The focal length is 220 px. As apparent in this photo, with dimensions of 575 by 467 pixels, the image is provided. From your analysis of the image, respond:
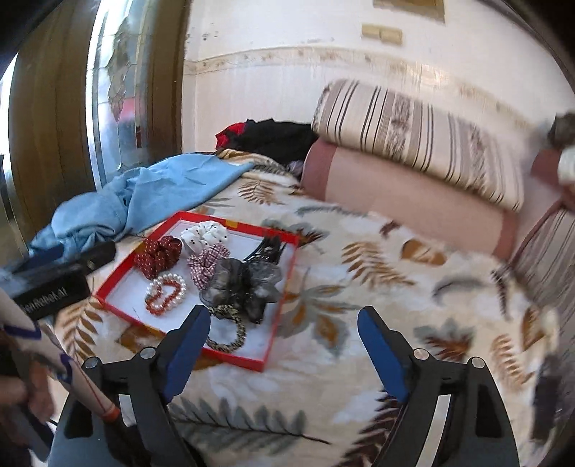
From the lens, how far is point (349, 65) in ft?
2.152

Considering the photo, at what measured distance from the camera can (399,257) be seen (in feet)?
1.469

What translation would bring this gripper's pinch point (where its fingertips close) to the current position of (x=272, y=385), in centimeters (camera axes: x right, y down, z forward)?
(-1.4, 11.8, 8.5)

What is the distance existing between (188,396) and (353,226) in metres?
0.505

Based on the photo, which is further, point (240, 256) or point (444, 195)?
point (444, 195)

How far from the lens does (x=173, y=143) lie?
1103 mm

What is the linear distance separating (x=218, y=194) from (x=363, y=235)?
16.08 inches

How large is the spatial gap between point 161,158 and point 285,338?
1.253 m

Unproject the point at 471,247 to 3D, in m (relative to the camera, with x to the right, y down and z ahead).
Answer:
(0.604, -0.002, 0.520)

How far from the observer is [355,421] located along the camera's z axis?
18.1 cm

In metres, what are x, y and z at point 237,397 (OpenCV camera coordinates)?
(-0.050, 0.162, 0.196)

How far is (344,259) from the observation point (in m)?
0.428

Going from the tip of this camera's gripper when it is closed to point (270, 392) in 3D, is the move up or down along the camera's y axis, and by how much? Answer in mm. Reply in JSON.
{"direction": "down", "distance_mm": 123}

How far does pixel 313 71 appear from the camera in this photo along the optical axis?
0.729 meters

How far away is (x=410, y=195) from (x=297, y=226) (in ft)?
1.222

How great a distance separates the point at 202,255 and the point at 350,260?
0.277 m

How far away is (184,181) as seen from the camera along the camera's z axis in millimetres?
625

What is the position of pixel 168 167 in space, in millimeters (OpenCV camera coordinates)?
(-423, -296, 694)

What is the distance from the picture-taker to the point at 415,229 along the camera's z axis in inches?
23.38

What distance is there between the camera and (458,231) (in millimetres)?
530

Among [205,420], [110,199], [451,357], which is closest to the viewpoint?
[205,420]

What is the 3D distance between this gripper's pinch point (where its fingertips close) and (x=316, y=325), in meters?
0.189

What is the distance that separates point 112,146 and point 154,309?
102.4 centimetres

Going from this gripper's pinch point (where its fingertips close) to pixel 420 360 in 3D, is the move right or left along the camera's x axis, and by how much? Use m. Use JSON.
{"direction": "right", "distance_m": 0.053}

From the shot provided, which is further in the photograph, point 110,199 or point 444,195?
point 444,195

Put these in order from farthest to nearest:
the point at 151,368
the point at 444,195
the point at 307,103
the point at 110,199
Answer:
the point at 307,103 > the point at 444,195 > the point at 110,199 > the point at 151,368
